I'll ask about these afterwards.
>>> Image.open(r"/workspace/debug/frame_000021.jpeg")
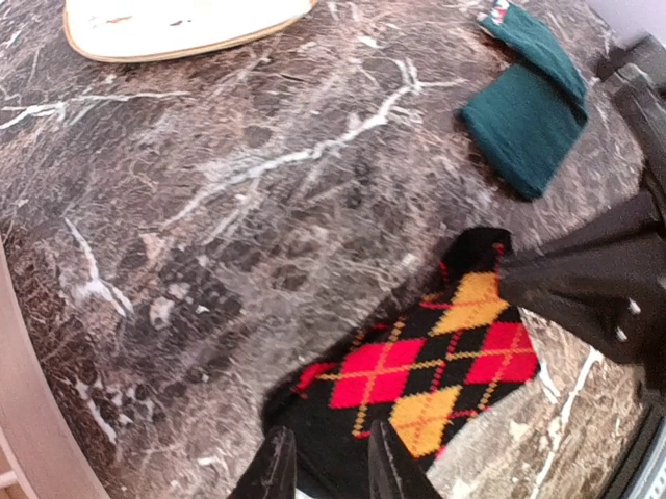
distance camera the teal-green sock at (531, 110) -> ~23.2cm
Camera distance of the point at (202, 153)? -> ~19.1cm
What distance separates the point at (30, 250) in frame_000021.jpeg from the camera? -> ~16.3cm
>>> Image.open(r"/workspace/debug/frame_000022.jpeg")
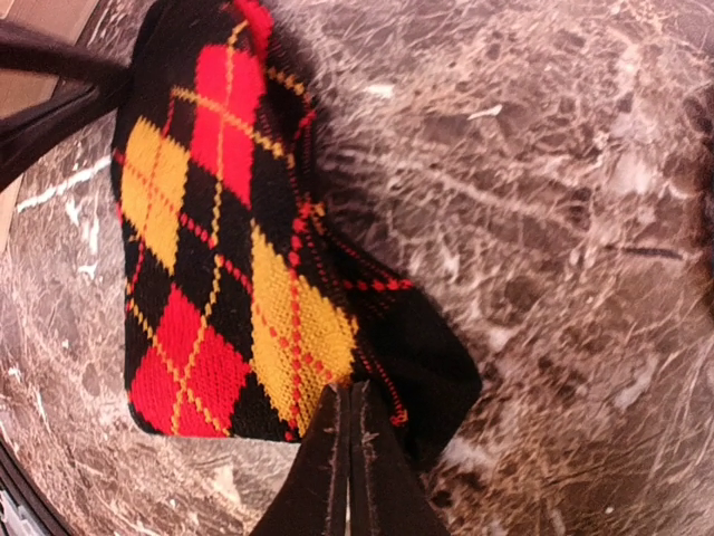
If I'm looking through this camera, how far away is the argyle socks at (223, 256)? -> ~9.6cm
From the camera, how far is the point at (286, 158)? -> ~8.5cm
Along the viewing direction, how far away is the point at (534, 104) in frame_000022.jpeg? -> ~8.1cm
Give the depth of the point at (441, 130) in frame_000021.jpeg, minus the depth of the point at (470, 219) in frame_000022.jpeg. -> 13.2cm
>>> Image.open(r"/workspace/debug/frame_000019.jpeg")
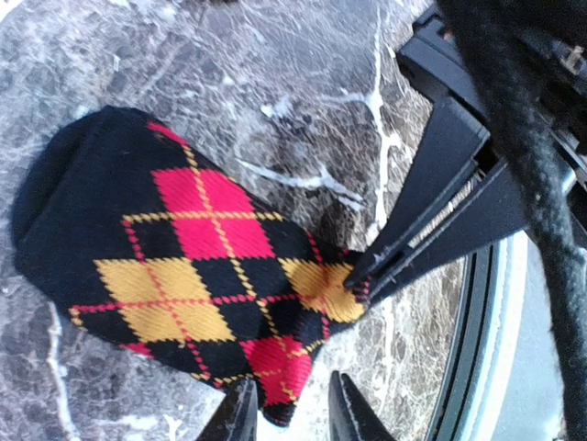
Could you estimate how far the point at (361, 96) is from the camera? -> ~18.0cm
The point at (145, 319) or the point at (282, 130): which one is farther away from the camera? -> The point at (282, 130)
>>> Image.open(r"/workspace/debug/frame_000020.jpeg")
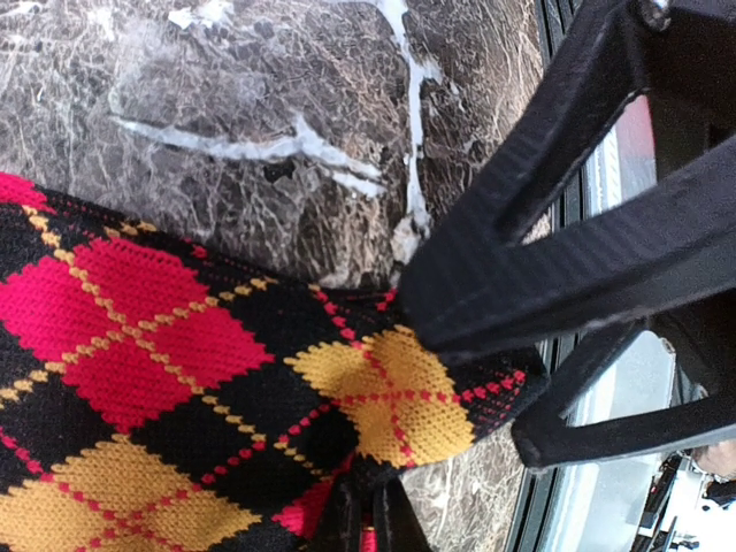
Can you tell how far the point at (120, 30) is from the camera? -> ~6.6cm
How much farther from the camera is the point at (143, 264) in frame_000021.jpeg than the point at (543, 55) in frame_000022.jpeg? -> 9.4cm
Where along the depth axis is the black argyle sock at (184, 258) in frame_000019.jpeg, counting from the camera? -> ~11.5cm
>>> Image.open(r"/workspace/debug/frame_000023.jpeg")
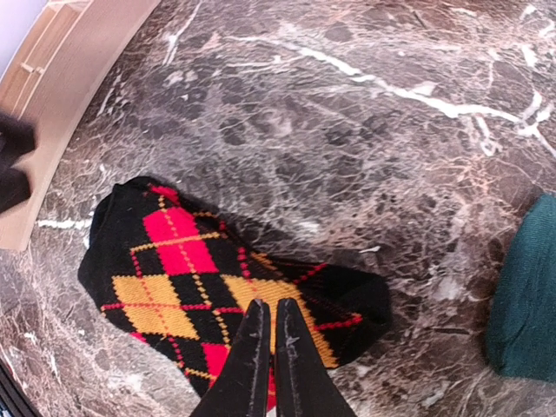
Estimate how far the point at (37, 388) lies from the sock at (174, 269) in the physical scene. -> ~23.9cm
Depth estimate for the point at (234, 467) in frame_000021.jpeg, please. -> ~15.9cm
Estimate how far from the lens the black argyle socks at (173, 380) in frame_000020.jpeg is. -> ~6.6cm
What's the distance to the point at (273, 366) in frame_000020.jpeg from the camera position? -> ~7.9cm
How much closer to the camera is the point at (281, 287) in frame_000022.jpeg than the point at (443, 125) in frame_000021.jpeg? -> 13.5cm
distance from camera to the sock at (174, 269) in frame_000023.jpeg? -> ~14.0cm
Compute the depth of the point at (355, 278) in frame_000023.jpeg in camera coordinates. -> ~11.8cm
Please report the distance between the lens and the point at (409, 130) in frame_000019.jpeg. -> ~19.7cm
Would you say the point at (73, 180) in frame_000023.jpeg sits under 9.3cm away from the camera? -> No
